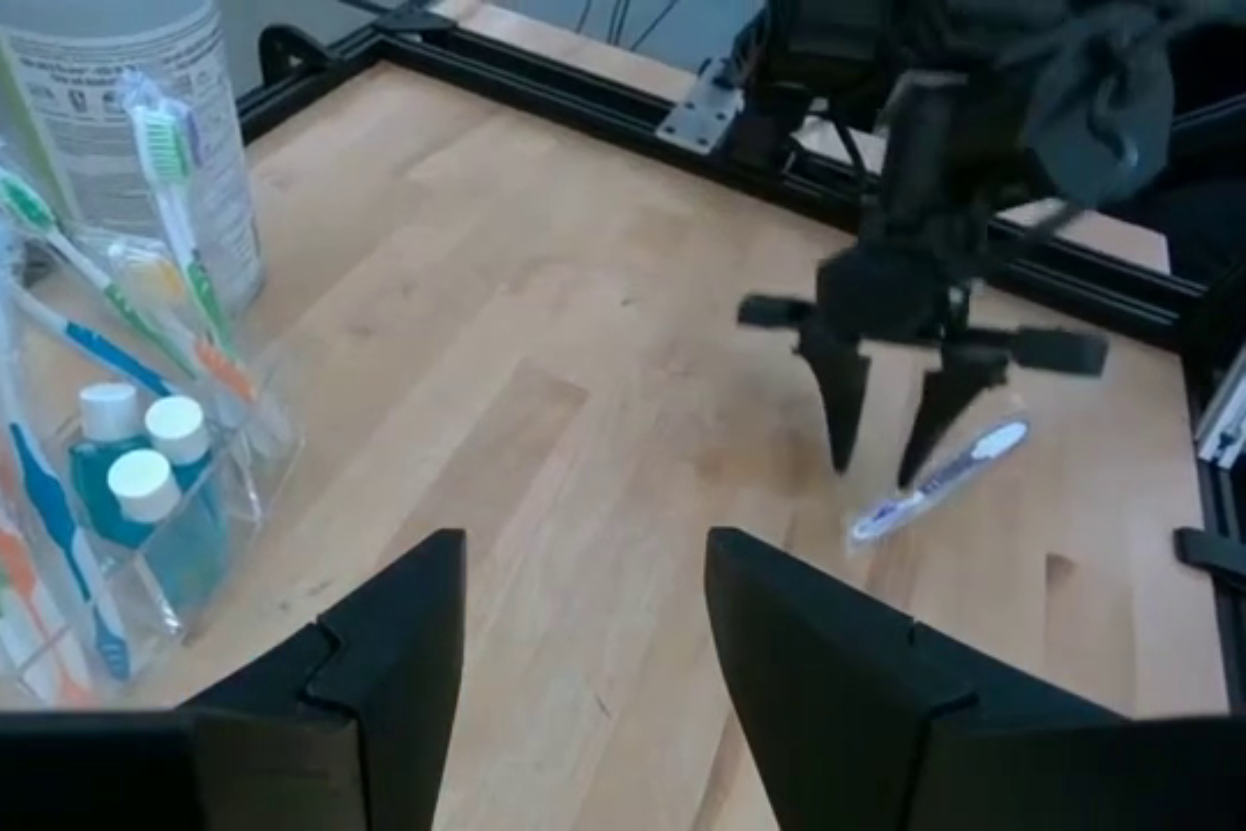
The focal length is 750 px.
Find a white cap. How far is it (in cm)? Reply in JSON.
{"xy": [141, 474], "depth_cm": 29.0}
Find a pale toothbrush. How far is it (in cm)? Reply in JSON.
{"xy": [17, 199], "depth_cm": 28.3}
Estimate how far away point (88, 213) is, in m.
0.39
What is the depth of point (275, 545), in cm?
38.2
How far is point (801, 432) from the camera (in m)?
0.47
